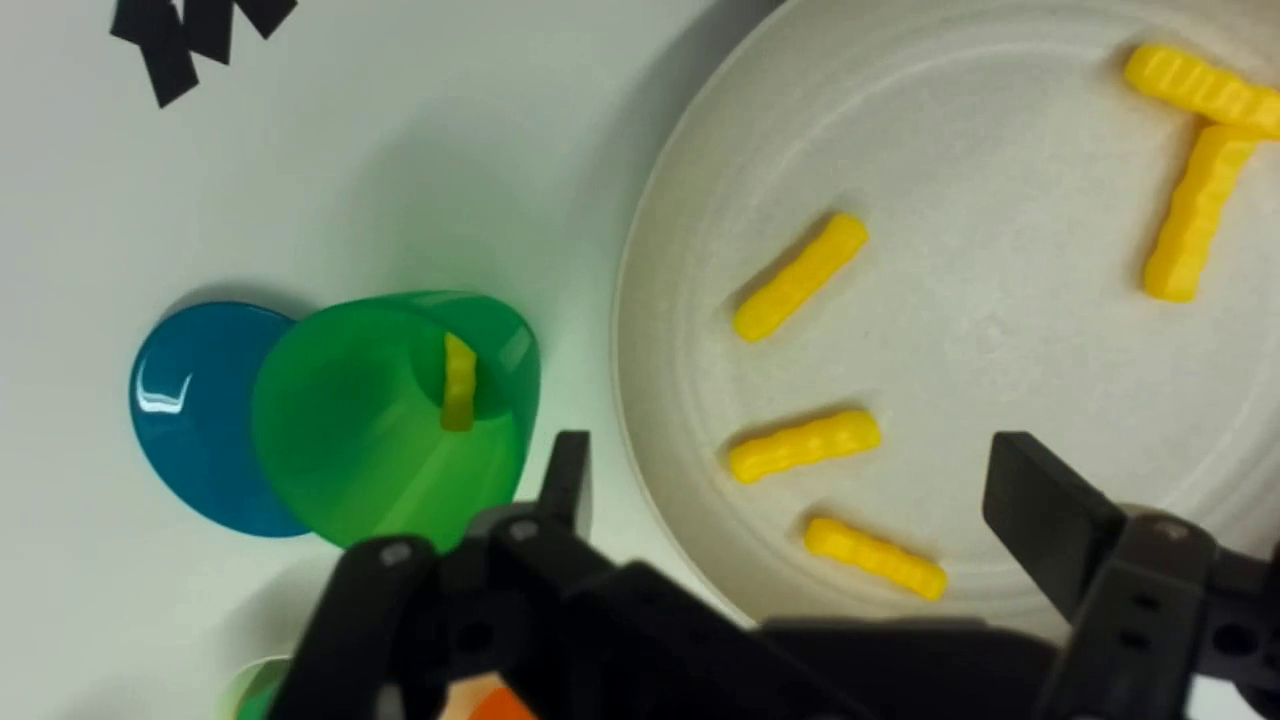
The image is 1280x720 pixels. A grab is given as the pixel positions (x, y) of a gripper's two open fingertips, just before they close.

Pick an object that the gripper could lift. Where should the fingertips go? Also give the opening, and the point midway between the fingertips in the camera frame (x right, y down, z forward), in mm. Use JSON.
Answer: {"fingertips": [[764, 240], [834, 313]], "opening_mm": 35, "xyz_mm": [53, -29, 251]}

